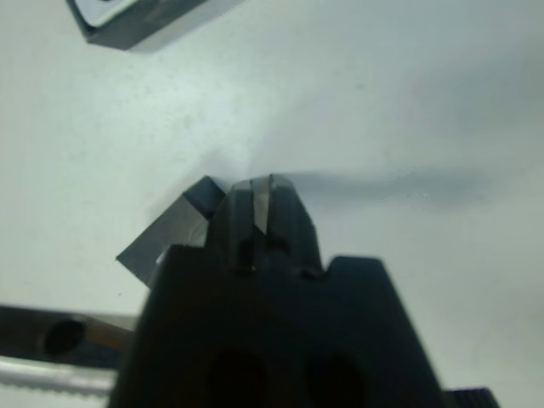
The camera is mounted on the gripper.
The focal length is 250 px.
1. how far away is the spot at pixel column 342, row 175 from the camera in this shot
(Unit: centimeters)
11.0 cm from the camera.
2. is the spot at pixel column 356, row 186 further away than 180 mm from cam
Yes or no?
No.
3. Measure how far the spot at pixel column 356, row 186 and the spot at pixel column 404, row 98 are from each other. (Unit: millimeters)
About 38 mm, straight-line.
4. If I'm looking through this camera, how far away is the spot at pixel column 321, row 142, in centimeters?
That's 10.6 cm.
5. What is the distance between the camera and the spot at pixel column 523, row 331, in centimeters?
12.4 cm.
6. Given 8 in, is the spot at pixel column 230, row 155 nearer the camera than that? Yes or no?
Yes.
